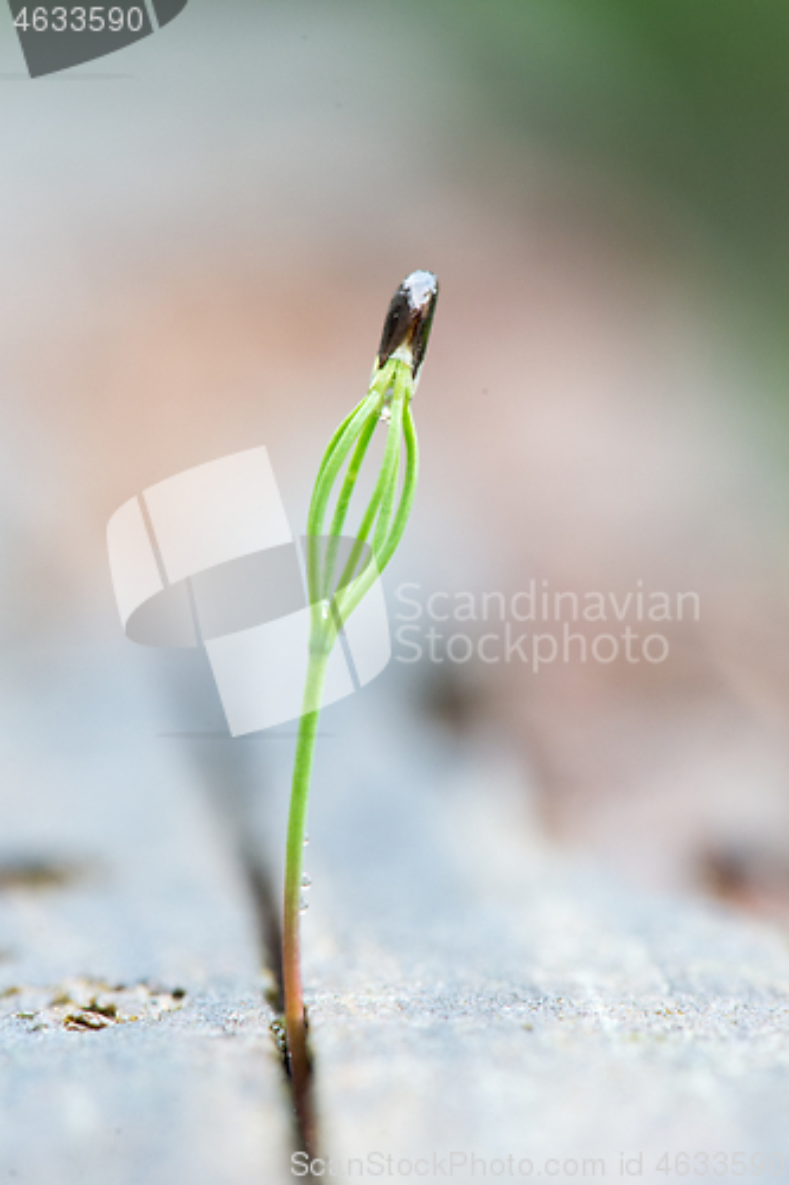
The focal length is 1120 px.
Operator: i need the depth for the green sprout
Answer in centimetres. Number only.
Robot: 5.9
Operator: Quick one: depth of the spot at column 1, row 923 in centimetres? Number only.
Robot: 6.2
Operator: Could you check if the spot at column 541, row 934 is closer to the camera than 20 cm? Yes or no?
Robot: Yes
Operator: Work out how far the spot at column 356, row 799 is from the camera's viewpoint. Answer in centimetres. Number only.
Robot: 7.8
